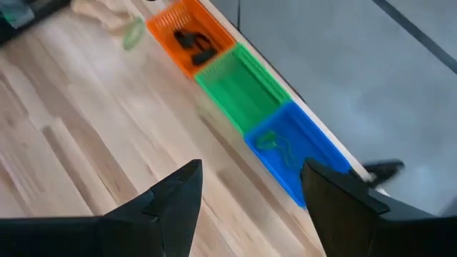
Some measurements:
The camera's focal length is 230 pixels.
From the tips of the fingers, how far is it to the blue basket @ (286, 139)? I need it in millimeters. Roughly 355 millimeters.
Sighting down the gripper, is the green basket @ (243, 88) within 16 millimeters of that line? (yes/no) No.
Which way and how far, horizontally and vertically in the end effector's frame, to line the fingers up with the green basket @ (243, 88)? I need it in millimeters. Right 11 millimeters, down 35 millimeters.
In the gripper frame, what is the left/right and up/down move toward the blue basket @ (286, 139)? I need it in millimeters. Right 93 millimeters, down 121 millimeters.
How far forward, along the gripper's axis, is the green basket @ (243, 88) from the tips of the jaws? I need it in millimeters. Roughly 382 millimeters.
